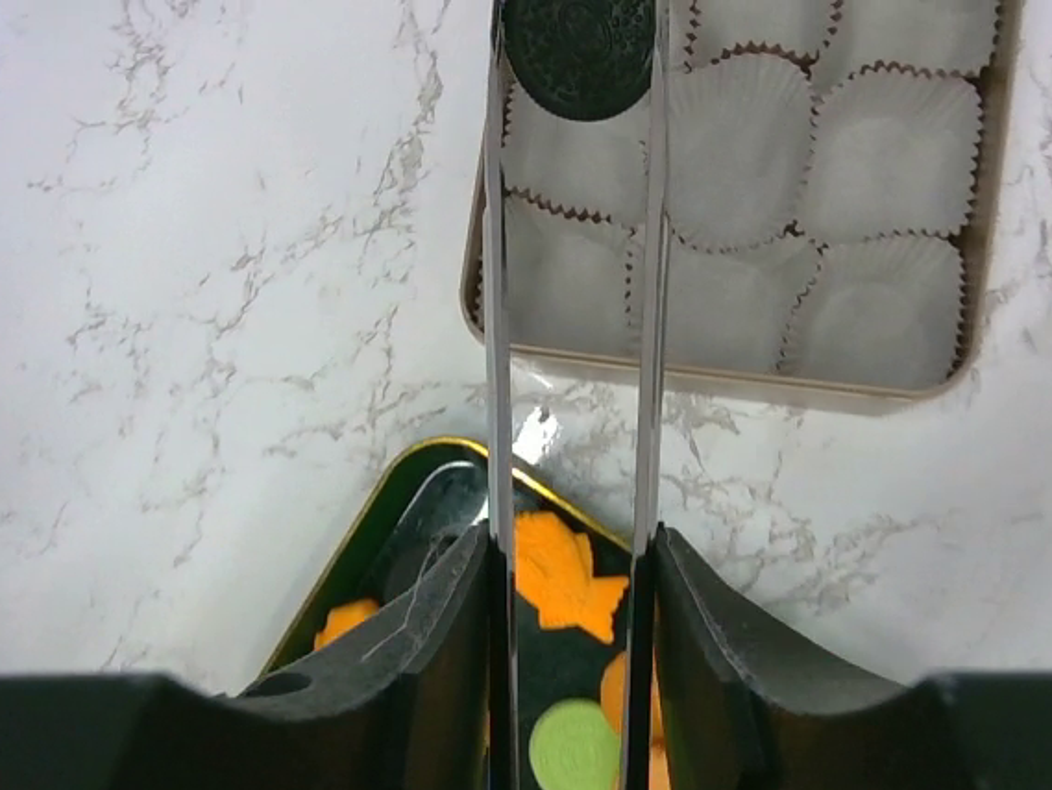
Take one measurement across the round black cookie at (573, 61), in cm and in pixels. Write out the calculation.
Real span ≈ 2.9 cm
Opposite edges: (507, 61), (651, 61)
Span in the image = 651 - 507 = 144 px
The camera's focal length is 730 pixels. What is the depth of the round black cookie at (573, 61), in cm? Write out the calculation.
Depth = focal length × real span / span in the image = 730 × 2.9 / 144 = 14.7 cm
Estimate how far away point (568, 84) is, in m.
0.143
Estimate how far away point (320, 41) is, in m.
0.347
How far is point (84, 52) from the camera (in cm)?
36.6
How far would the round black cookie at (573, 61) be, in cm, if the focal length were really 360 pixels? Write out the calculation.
Depth = focal length × real span / span in the image = 360 × 2.9 / 144 = 7.2 cm
